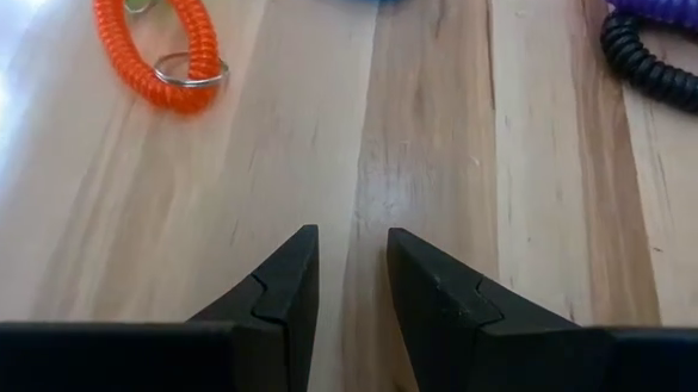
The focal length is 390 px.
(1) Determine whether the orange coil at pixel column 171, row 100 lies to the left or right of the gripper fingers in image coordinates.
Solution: left
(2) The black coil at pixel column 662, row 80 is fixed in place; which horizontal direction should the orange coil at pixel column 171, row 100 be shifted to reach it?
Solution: right
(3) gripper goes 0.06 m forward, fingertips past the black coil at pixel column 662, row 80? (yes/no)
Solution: yes
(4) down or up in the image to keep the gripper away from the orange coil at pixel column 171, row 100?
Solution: down
